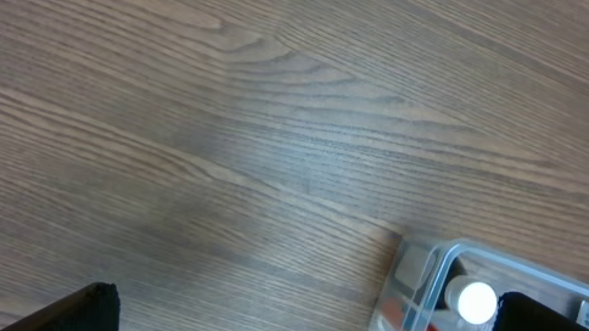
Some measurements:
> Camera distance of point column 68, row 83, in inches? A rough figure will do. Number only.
13
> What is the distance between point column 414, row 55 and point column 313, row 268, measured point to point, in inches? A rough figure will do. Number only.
9
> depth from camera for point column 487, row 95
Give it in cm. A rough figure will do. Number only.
40
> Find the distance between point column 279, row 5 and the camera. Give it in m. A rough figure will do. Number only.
0.36
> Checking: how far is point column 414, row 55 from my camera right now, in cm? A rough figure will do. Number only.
38
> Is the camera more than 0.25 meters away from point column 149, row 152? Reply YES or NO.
YES
